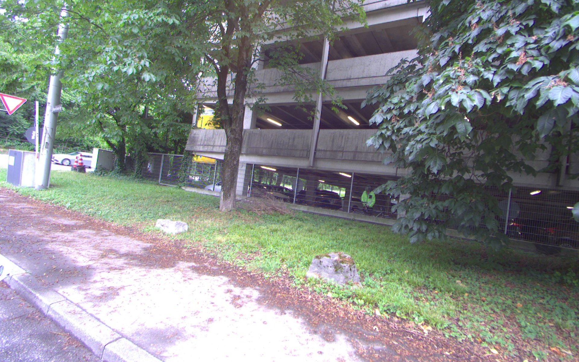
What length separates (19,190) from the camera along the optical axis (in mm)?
9548

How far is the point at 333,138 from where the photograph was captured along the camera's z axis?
12.1 metres

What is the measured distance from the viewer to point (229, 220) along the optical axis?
26.0ft

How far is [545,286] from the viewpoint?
480 cm

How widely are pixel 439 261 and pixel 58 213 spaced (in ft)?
28.6

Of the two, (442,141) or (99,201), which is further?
(99,201)

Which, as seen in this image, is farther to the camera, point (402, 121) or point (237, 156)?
point (237, 156)

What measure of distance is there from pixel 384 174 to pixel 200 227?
278 inches

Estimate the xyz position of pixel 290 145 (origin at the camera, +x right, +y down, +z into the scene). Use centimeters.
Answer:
(-1, -185, 1322)

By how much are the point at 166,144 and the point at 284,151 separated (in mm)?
13637

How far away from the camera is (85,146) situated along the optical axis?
125 feet

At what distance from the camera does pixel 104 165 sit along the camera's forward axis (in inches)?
769

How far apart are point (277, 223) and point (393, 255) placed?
3233 mm

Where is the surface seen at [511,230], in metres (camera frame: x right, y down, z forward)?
(6.63, 1.20, 8.95)

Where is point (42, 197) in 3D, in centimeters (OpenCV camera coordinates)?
(-752, 24, 903)

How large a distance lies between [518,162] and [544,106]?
2449 millimetres

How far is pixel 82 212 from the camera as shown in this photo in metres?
7.54

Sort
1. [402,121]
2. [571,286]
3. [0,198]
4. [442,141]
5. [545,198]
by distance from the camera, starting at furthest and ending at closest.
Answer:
1. [545,198]
2. [0,198]
3. [571,286]
4. [402,121]
5. [442,141]

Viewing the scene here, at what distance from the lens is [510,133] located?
3525mm

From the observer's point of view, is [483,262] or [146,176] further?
[146,176]

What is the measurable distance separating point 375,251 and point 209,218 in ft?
14.5

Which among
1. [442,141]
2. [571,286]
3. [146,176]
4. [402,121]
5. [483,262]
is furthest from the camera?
[146,176]

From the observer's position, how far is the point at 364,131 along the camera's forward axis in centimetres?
1155
